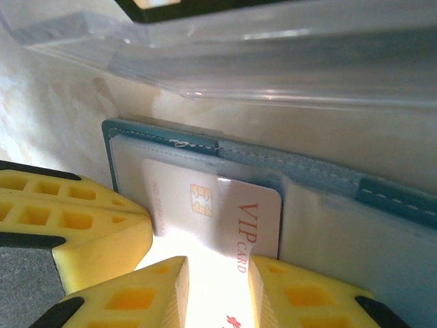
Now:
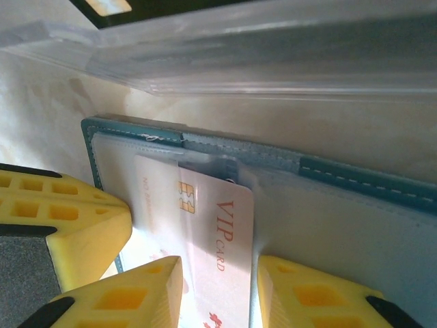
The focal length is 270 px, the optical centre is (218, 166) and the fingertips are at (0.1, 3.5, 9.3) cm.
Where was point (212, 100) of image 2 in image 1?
[255, 107]
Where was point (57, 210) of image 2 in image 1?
[69, 218]
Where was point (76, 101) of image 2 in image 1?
[98, 101]
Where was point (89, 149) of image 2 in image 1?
[109, 152]
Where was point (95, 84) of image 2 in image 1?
[121, 84]
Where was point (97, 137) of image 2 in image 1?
[118, 140]
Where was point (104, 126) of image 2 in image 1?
[127, 129]
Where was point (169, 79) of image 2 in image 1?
[206, 83]
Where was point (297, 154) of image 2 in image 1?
[356, 173]
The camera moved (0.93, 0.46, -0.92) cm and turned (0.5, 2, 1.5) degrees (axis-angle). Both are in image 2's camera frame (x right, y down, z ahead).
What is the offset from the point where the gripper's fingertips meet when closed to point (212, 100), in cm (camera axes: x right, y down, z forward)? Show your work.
Same point in image 1: (255, 107)
Lens distortion: small
Corrected for the turn = (255, 107) rotated by (-0.5, -2, -1.5) degrees = (244, 109)
Parallax in x = 244 − 212 = 32 px
Pixels from centre = 244 − 218 = 26 px
Depth = (focal length × move right − pixels from centre × move ahead) / parallax = (270 × 0.93 − 26 × (-0.92)) / 32 = (251.1 − (-23.92)) / 32 = 275.02 / 32 = 8.6 cm
Right of the camera = (x − centre x) × depth / focal length = (212 − 218) × 8.6 / 270 = -0.2 cm
Down from the camera = (y − centre y) × depth / focal length = (100 − 166) × 8.6 / 270 = -2.1 cm
From the fingertips = (right, down, depth) − fingertips = (-0.2, -2.1, 8.6) − (0.1, 3.5, 9.3) = (-0.3, -5.6, -0.7) cm
Between the fingers? no
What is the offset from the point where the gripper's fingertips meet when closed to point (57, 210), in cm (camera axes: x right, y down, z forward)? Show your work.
Same point in image 1: (69, 218)
Lens distortion: small
Corrected for the turn = (69, 218) rotated by (-0.5, -2, -1.5) degrees = (58, 226)
Parallax in y = 226 − 210 = 16 px
Pixels from centre = 226 − 166 = 60 px
Depth = (focal length × move down − pixels from centre × move ahead) / parallax = (270 × 0.46 − 60 × (-0.92)) / 16 = (124.2 − (-55.2)) / 16 = 179.4 / 16 = 11.2 cm
Right of the camera = (x − centre x) × depth / focal length = (57 − 218) × 11.2 / 270 = -6.7 cm
Down from the camera = (y − centre y) × depth / focal length = (210 − 166) × 11.2 / 270 = 1.8 cm
From the fingertips = (right, down, depth) − fingertips = (-6.7, 1.8, 11.2) − (0.1, 3.5, 9.3) = (-6.8, -1.7, 1.9) cm
Between the fingers? no
